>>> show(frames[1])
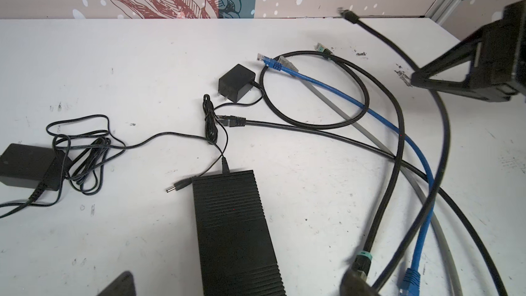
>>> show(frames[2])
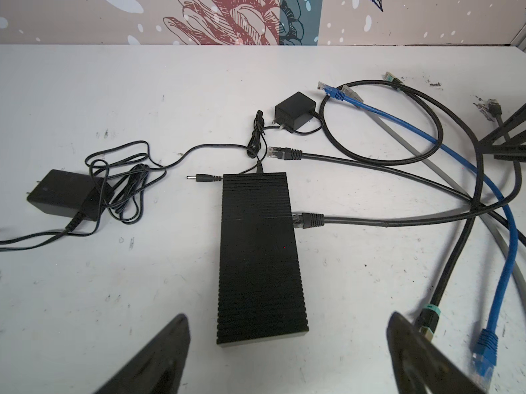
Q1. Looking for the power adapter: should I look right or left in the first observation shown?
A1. Left

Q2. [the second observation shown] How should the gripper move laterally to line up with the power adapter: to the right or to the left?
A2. Left

